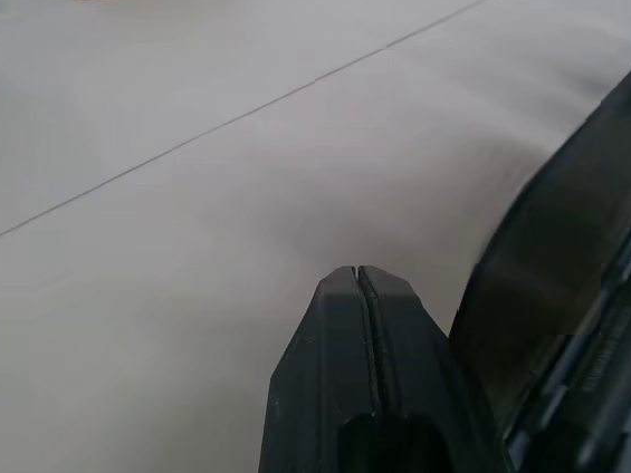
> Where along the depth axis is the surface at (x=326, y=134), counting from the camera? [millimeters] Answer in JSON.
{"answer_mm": 220}
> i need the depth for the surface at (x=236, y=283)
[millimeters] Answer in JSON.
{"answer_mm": 152}
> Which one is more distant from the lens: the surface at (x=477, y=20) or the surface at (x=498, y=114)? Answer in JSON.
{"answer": "surface at (x=477, y=20)"}
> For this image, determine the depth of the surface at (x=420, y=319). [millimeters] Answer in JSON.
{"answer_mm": 70}
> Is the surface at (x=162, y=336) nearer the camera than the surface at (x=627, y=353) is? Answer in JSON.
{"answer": false}
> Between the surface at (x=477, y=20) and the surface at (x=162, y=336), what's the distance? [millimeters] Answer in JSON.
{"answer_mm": 323}
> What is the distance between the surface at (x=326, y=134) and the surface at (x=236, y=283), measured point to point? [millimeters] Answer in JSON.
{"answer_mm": 101}
